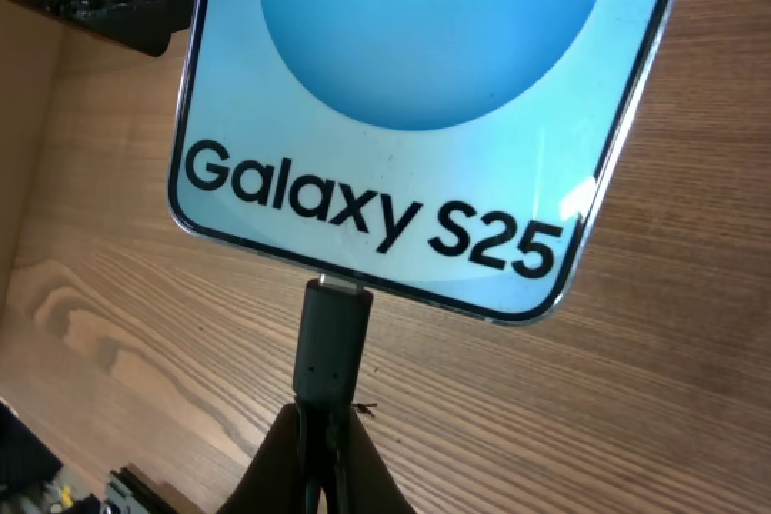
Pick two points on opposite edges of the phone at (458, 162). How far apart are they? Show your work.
Real span ~ 6.8 cm
Endpoints: (172, 162), (614, 162)
Apparent span = 614 - 172 = 442 px
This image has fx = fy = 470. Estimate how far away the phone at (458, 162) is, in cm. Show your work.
Distance from the camera = focal length * real span / apparent span = 470 * 6.8 / 442 = 7.2 cm
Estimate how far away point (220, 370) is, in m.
0.450
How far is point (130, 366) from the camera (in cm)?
53.4
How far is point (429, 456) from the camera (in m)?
0.324
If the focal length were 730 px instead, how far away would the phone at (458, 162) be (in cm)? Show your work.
Distance from the camera = focal length * real span / apparent span = 730 * 6.8 / 442 = 11.2 cm
